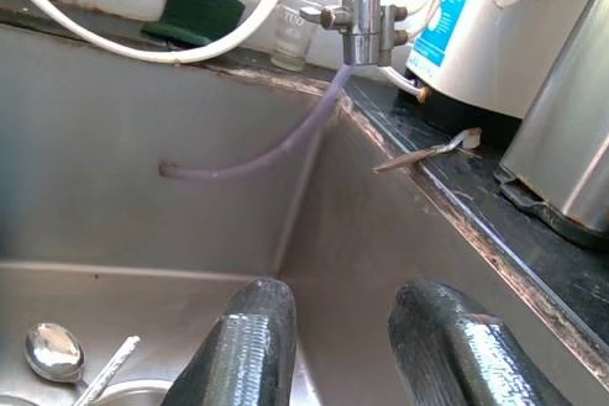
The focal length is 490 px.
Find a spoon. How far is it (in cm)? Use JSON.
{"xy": [53, 352], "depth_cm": 39.2}
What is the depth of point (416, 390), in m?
0.086
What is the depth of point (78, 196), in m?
0.448
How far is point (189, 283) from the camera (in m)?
0.521
